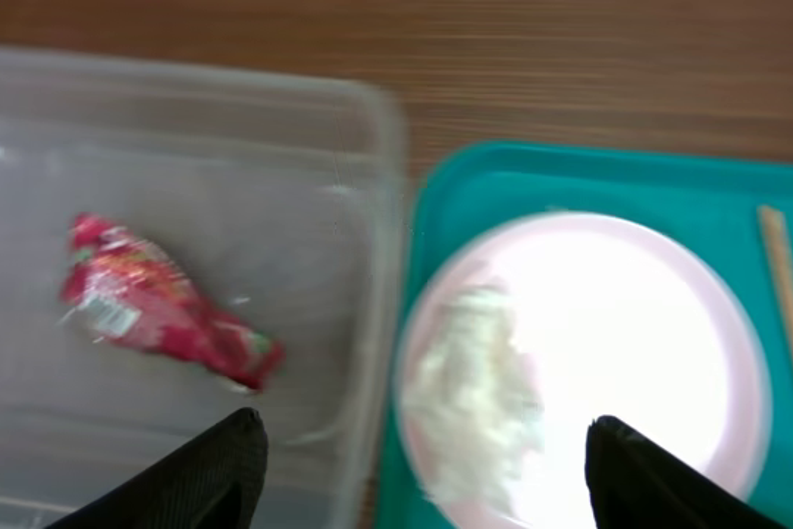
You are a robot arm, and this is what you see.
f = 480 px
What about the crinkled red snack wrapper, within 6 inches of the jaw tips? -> no
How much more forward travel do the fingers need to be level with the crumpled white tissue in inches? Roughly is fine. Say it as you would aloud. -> six inches
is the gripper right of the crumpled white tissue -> no
